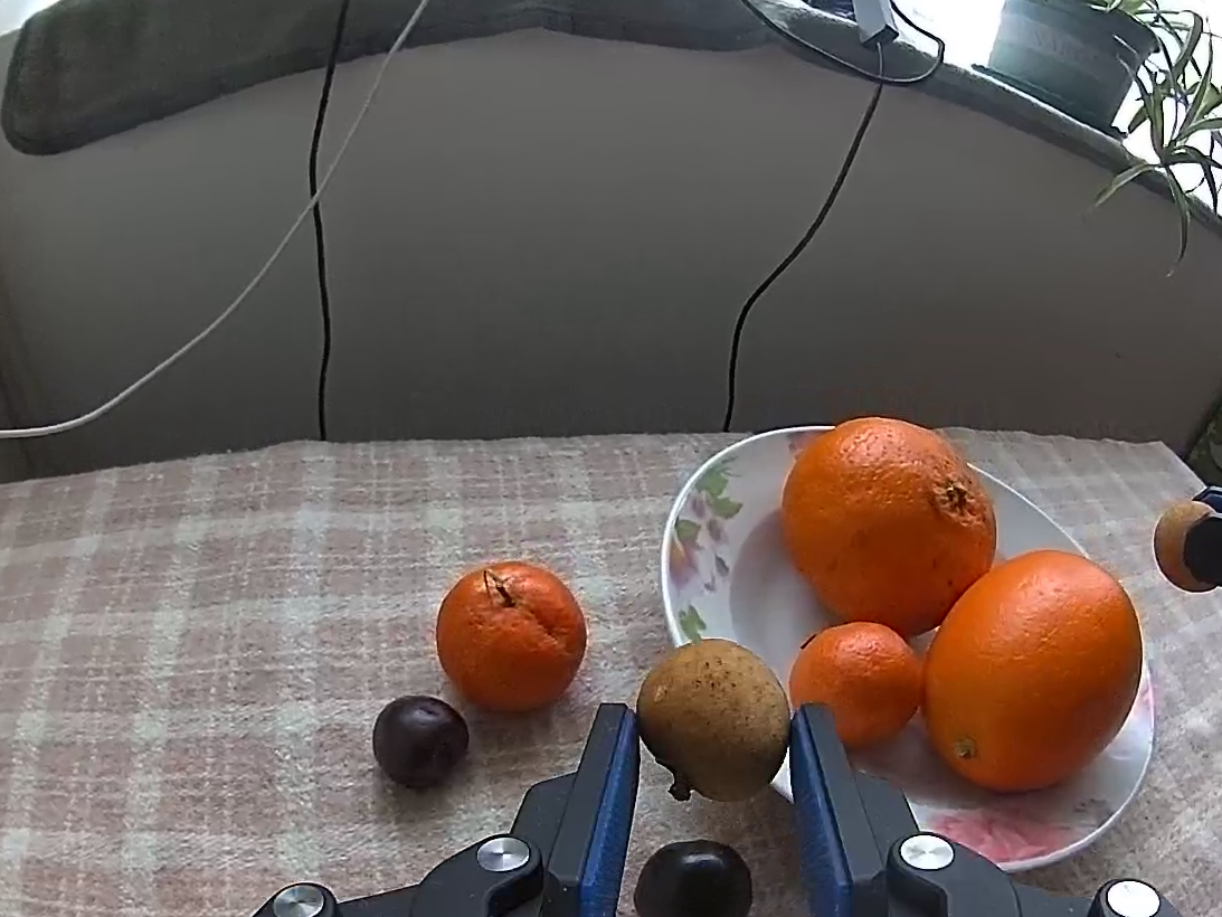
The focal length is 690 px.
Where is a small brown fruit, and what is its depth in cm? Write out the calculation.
Pixel: (712, 710)
Opposite edges: (676, 650), (757, 793)
Span in the image = √((757 − 676)² + (793 − 650)²) = 164 px
Actual span ≈ 2.9 cm
Distance from the camera = focal length × actual span ÷ span in the image = 690 × 2.9 ÷ 164 = 12.2 cm
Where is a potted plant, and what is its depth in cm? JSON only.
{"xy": [1085, 34], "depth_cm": 37.3}
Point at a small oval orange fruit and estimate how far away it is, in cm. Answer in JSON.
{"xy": [1035, 664], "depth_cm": 16.2}
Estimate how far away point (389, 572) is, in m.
0.209
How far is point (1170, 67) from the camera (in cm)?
29.6
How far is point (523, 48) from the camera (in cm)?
26.0
